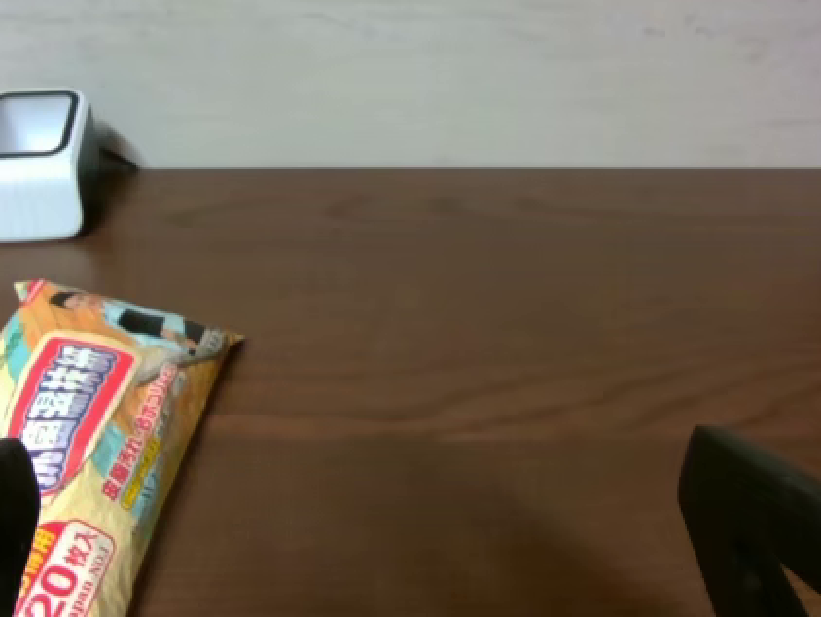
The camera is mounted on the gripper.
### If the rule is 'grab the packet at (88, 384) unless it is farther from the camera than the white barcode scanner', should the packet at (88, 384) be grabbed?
yes

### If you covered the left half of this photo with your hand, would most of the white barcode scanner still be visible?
no

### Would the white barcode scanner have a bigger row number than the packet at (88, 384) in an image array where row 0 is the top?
no

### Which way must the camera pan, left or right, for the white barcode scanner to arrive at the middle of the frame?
left

